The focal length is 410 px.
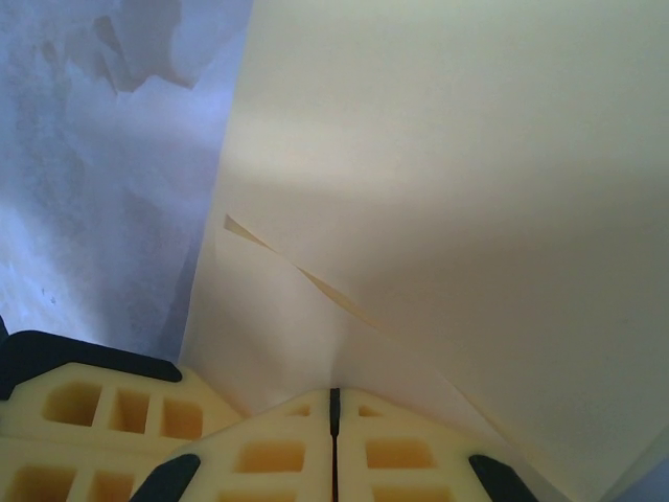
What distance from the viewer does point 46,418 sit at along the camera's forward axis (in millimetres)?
85

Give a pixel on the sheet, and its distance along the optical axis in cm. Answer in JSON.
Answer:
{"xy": [450, 157], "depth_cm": 6.8}

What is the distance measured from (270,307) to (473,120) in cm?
6.2

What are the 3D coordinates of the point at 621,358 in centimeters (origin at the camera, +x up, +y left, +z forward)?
(-1.5, -4.2, 6.0)

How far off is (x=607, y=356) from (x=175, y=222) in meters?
0.105

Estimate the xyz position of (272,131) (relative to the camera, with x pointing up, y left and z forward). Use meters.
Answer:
(0.027, 0.013, 0.088)

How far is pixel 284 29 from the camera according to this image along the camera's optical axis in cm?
8.1

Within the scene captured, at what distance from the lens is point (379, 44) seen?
70 mm

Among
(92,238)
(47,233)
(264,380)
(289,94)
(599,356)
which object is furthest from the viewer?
(47,233)

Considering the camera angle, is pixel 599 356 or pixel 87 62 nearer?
pixel 599 356

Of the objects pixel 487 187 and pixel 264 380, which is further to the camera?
pixel 264 380

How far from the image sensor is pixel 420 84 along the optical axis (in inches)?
2.67

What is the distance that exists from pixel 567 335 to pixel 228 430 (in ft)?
0.191

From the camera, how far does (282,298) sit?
0.318 ft

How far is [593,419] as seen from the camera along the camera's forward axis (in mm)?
64

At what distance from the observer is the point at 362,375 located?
3.46 inches

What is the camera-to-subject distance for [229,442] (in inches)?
2.65

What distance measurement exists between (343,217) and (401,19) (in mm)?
36
